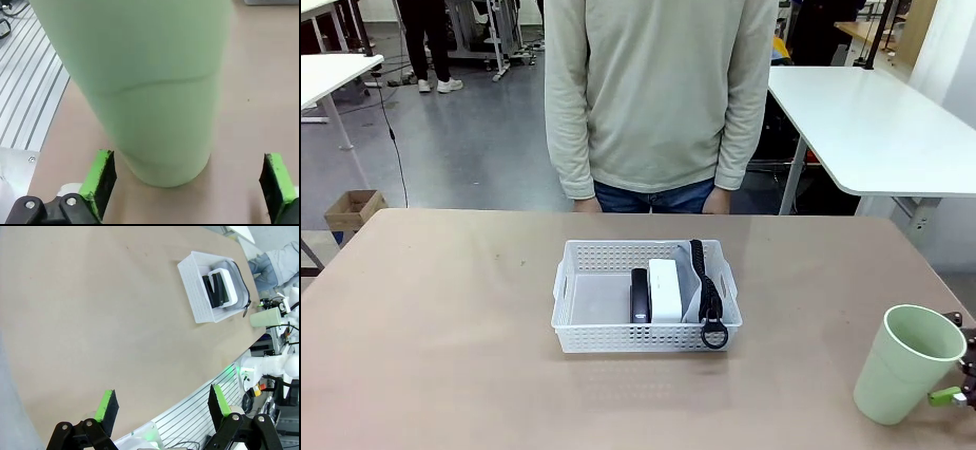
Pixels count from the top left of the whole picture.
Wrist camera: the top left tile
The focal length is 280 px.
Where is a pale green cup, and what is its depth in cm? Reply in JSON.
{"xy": [133, 35], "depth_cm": 8.5}
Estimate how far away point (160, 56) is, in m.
0.094
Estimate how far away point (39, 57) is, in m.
0.552
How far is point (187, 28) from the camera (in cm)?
9.0
